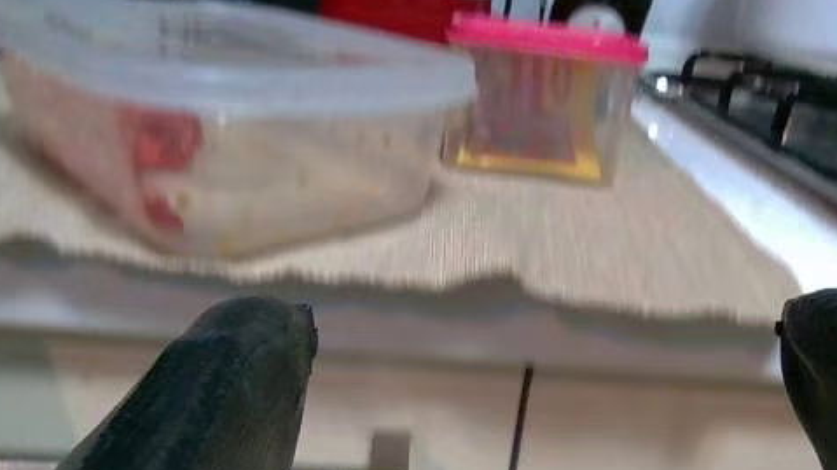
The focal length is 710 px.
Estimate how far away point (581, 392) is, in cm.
27.2
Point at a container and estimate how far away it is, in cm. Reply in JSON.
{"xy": [214, 114], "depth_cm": 20.0}
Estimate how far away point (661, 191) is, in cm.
32.8
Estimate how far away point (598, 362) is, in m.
0.264
